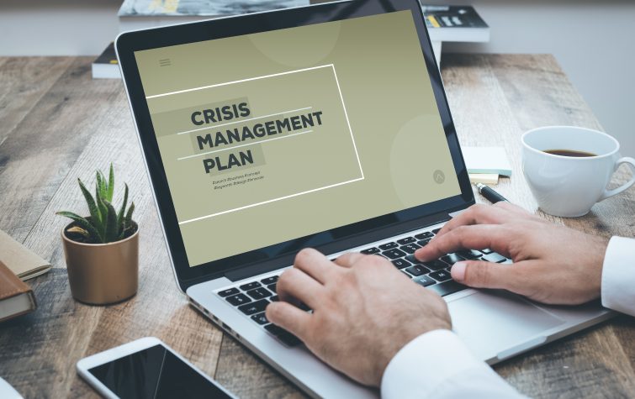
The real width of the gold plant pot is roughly 6.0 centimetres.
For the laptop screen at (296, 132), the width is 25.5 centimetres.
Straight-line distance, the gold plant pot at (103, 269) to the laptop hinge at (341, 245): 21.3 centimetres.
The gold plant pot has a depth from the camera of 85.2 centimetres.
